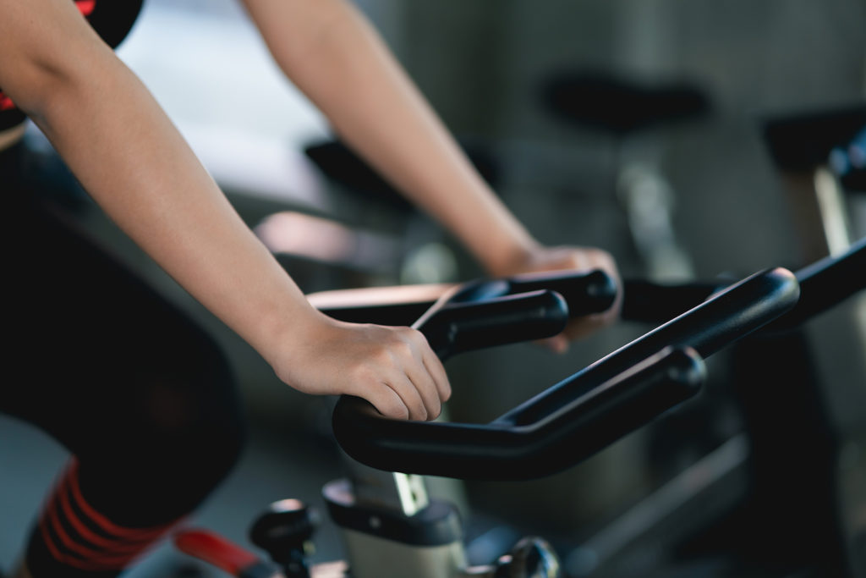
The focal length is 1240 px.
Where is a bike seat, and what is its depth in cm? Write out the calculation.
Location: (621, 101)
Endpoints: (543, 96), (709, 107)
Size in the image = √((709 - 543)² + (107 - 96)²) = 166 px
Real size ≈ 24.0 cm
Depth = focal length · real size / size in the image = 1240 · 24.0 / 166 = 179.3 cm
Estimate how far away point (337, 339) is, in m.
0.70
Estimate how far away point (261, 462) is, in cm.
223.6
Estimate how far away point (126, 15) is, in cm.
92.3
